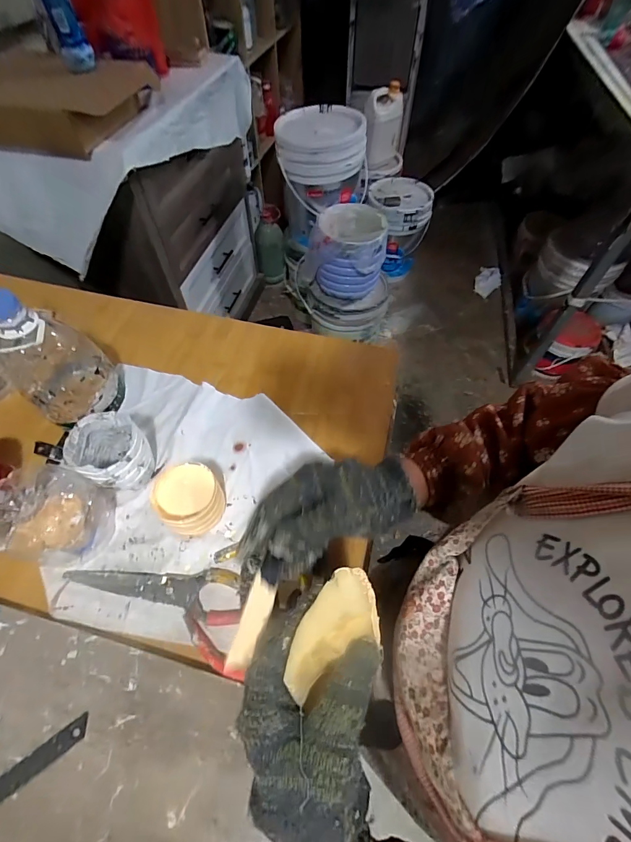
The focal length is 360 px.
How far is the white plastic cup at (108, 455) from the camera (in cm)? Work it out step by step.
Opposite edges: (62, 450), (153, 451)
Real span ≈ 10.0 cm
Apparent span = √((153 - 62)² + (451 - 450)²) = 91 px
Distance from the camera = focal length × real span / apparent span = 360 × 10.0 / 91 = 39.6 cm
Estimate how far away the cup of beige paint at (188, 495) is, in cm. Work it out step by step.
Opposite edges: (149, 499), (226, 499)
Real span ≈ 8.1 cm
Apparent span = 226 - 149 = 77 px
Distance from the camera = focal length × real span / apparent span = 360 × 8.1 / 77 = 37.9 cm
